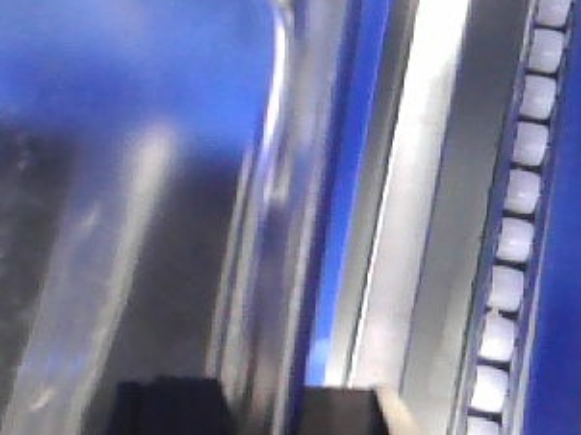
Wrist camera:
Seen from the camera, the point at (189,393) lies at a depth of 11 cm.
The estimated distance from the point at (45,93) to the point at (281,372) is 11 cm.
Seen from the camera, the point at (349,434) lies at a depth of 11 cm.
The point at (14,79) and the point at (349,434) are 13 cm apart.
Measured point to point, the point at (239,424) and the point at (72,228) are 9 cm apart.
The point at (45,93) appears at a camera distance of 20 cm.
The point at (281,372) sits 12 cm from the camera.
